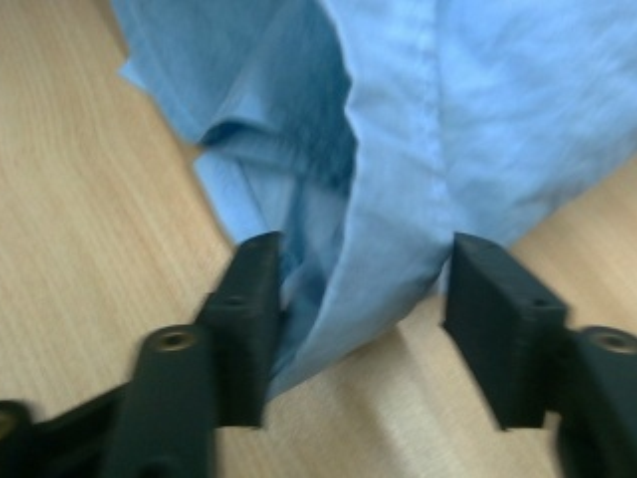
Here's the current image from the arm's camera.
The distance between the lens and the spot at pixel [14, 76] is 13.8 centimetres.
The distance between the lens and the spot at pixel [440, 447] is 11.9 centimetres.
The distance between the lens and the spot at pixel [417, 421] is 12.0 centimetres.
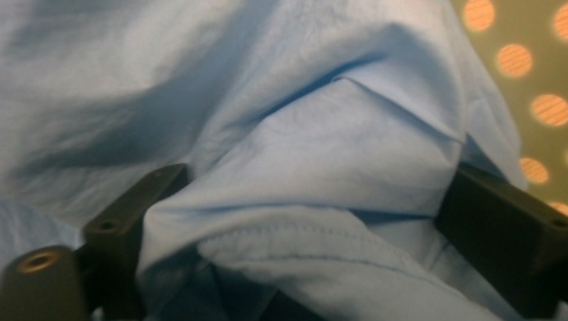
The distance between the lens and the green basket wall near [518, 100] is 11.3 centimetres.
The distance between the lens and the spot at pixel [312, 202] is 7.0 centimetres.
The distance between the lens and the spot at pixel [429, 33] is 7.6 centimetres.
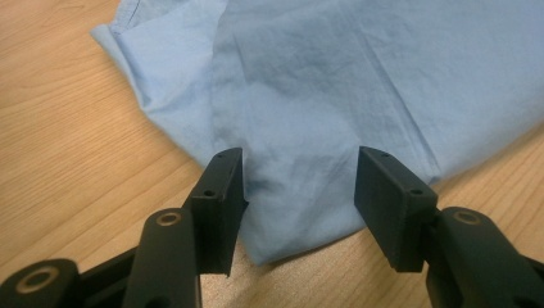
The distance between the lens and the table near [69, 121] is 14.8 centimetres.
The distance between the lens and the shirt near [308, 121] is 11.1 centimetres.
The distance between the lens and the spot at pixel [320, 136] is 10.5 centimetres.
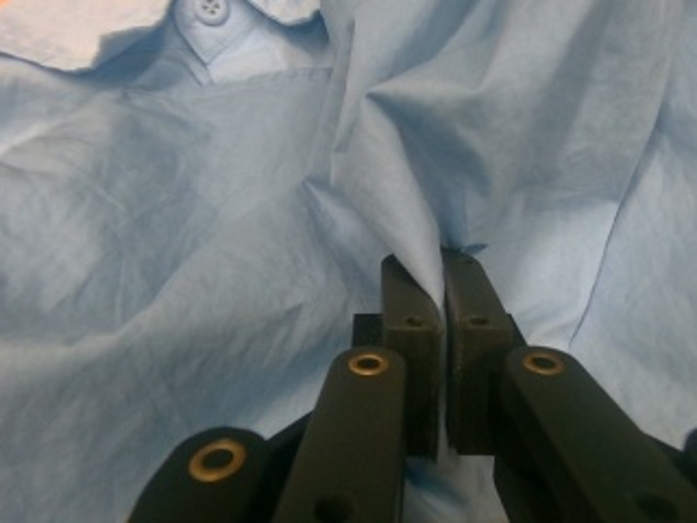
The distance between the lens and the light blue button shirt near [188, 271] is 13.6 centimetres.
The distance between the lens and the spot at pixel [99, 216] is 15.4 centimetres.
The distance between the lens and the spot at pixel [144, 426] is 11.5 centimetres.
